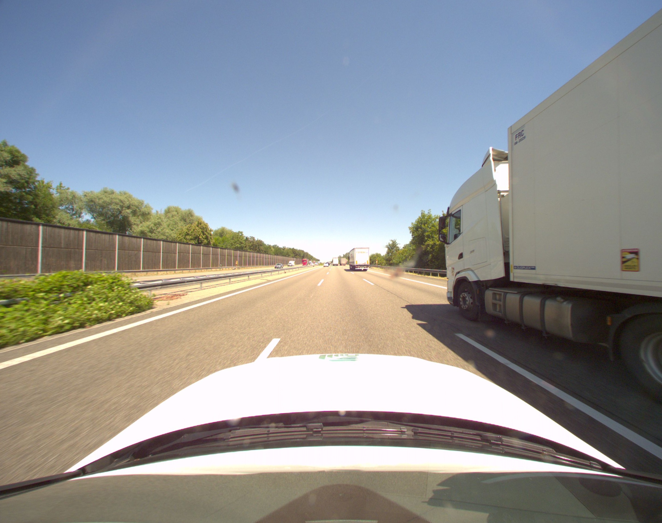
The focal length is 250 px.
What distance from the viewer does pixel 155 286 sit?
1039cm

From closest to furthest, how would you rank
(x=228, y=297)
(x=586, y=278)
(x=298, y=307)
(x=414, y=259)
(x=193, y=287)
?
(x=586, y=278) < (x=298, y=307) < (x=228, y=297) < (x=193, y=287) < (x=414, y=259)

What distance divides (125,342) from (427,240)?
34018 mm

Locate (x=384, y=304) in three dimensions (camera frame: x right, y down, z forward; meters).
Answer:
(1.73, 1.56, 8.73)

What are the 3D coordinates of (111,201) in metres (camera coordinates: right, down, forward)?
(-51.35, -13.20, 56.78)

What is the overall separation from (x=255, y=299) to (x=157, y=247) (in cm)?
3756

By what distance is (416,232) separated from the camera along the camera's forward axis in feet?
122

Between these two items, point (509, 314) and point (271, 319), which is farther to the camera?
point (271, 319)

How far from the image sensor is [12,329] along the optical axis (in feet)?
16.1

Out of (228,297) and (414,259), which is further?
(414,259)

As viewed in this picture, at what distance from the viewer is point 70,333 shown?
5662 mm

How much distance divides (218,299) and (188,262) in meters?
43.0

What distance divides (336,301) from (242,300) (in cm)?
383

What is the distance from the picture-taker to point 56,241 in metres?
24.6

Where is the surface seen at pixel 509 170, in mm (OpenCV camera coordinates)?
(3320, -1678, 4716)

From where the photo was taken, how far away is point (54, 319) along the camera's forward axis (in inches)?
225

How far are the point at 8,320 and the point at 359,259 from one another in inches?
1493

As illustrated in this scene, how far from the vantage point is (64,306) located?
6335 mm

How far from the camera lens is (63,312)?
19.8 ft

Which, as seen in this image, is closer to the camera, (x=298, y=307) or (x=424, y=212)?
(x=298, y=307)

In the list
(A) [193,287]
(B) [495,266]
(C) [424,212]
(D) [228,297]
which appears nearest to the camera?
(B) [495,266]

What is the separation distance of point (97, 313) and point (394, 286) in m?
13.0

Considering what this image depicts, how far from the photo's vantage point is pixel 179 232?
176 feet
